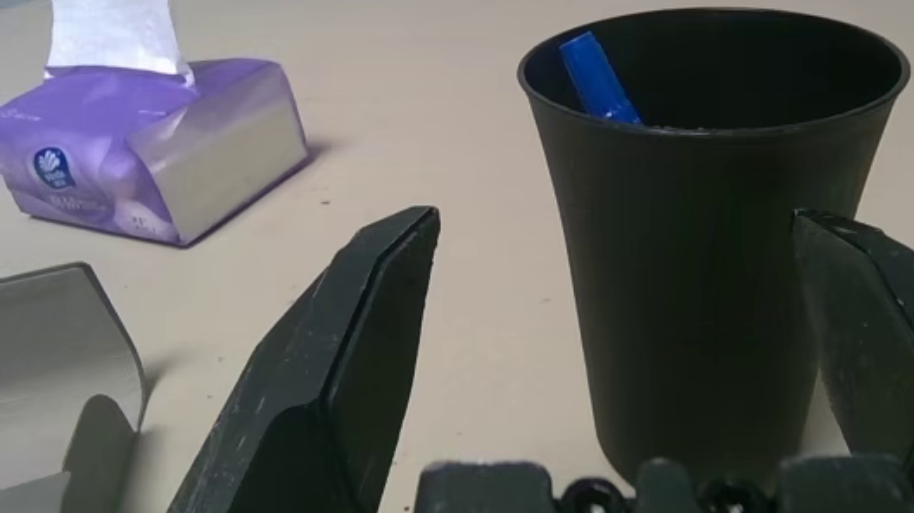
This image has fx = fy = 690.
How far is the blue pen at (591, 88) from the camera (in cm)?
17.7
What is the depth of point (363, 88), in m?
0.505
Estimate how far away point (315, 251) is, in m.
0.311
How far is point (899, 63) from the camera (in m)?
0.135
